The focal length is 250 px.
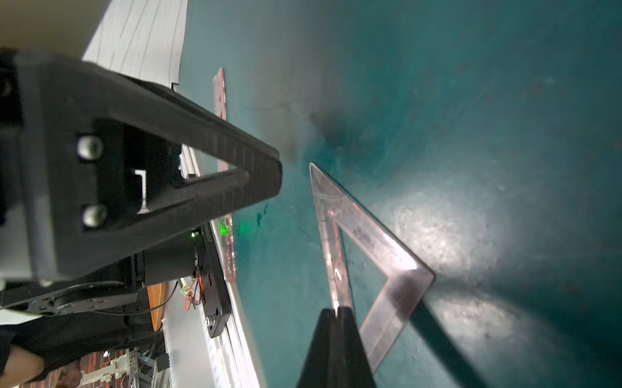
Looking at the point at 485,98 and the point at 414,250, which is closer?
the point at 485,98

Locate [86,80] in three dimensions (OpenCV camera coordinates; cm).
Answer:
(-5.8, -2.8, 6.7)

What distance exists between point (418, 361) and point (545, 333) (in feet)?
0.16

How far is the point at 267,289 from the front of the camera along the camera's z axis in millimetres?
203

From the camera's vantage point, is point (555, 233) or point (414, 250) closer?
point (555, 233)

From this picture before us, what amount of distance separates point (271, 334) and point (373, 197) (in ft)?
0.48

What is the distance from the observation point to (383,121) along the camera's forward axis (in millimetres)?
109

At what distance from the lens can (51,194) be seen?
69 millimetres

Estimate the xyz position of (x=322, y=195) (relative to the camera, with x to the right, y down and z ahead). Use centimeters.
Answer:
(0.7, 0.1, 14.1)

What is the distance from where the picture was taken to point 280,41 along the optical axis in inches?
6.81

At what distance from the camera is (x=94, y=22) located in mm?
100

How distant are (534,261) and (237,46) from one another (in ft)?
0.87

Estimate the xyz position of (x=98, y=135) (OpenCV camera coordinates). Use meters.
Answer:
(-0.063, -0.016, 0.077)

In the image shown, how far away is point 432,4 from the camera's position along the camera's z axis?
0.09 metres

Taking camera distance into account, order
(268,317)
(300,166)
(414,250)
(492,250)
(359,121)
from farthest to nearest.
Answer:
1. (268,317)
2. (300,166)
3. (359,121)
4. (414,250)
5. (492,250)

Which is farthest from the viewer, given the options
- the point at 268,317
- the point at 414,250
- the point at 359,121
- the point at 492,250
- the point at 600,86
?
the point at 268,317

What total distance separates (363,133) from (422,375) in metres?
0.10

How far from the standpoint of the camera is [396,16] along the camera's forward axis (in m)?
0.10

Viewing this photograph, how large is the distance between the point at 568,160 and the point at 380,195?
6.3cm

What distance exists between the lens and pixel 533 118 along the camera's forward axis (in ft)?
0.22

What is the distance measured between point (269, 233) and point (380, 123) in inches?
4.89

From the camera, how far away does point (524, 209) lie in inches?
2.77
